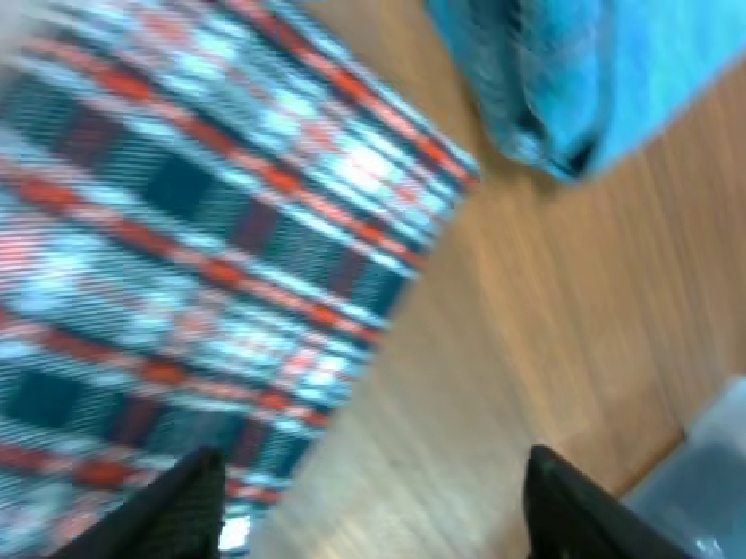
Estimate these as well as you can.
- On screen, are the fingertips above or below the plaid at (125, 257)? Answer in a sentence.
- In the shot, the fingertips are below the plaid at (125, 257).
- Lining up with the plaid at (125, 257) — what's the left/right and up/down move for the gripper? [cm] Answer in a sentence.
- To face the plaid head-on, the hand should translate 7.3 centimeters left and 1.4 centimeters up.
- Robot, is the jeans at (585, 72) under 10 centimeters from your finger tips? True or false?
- false
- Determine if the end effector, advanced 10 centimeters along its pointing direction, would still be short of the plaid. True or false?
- false
